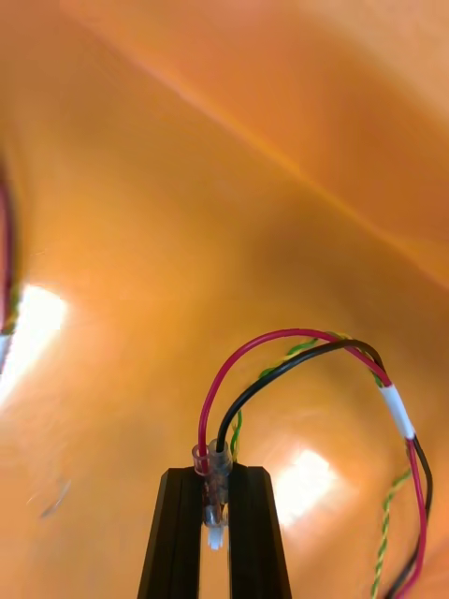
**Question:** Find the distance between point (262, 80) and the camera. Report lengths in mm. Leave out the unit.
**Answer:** 103

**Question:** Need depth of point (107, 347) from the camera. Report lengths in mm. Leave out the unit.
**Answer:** 122

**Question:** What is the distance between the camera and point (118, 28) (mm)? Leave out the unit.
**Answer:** 99

